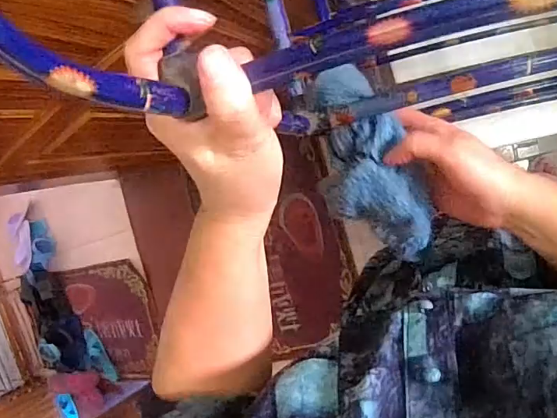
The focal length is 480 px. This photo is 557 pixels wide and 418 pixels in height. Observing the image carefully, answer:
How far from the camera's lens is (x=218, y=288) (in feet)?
0.989

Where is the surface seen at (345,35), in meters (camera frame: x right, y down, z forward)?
(0.027, -0.072, 0.188)

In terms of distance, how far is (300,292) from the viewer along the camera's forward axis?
63.42 inches

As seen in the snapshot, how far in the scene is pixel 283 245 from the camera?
63.22 inches

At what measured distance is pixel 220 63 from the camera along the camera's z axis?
195mm

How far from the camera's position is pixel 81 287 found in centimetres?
199.4

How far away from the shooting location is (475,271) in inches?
16.32

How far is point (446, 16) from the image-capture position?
0.169 meters

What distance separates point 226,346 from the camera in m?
0.324

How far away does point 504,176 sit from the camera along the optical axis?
0.320 meters
